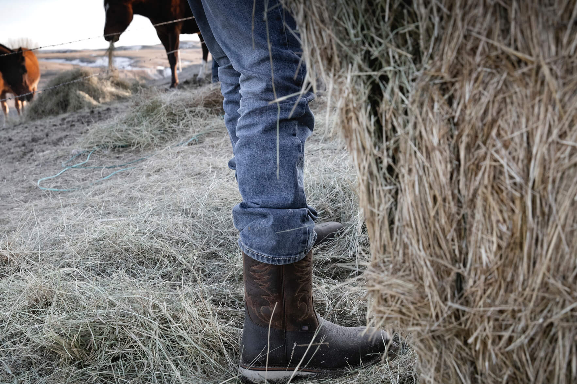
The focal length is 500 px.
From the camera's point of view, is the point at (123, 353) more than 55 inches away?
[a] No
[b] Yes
a

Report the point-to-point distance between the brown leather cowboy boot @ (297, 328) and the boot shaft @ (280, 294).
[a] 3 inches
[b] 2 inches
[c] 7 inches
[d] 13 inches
a

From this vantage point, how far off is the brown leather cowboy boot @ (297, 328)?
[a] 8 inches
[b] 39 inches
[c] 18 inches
b

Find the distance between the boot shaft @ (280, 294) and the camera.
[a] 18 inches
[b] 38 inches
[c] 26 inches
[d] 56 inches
b

